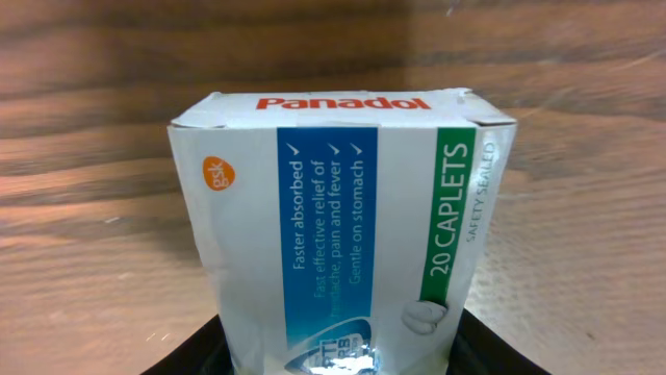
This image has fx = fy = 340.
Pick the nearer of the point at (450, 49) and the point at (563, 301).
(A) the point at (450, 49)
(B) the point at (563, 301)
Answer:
A
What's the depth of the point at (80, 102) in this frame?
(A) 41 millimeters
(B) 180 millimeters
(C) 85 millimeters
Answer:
C
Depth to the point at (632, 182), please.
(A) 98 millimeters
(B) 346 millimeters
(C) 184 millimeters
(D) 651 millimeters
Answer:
A
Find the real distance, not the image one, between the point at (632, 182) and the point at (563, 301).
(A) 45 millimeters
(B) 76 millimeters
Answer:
A
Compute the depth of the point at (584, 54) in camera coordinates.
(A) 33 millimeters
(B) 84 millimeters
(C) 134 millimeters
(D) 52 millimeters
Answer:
B
